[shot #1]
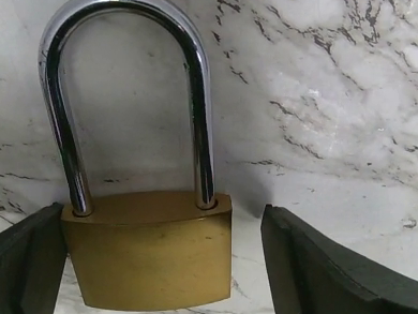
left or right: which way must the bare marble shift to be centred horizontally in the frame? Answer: left
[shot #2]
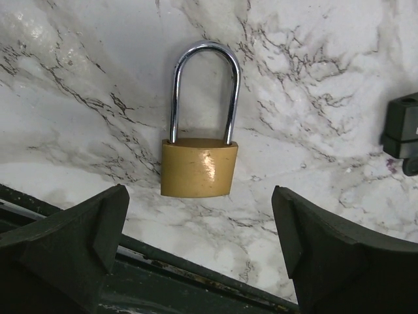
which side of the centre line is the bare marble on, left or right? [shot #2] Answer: left
